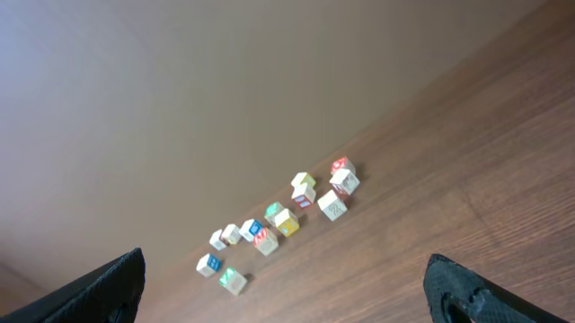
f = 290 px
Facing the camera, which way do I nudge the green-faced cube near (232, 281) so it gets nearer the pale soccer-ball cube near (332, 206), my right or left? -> left
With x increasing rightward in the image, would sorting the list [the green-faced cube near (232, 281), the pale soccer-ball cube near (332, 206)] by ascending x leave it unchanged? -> yes
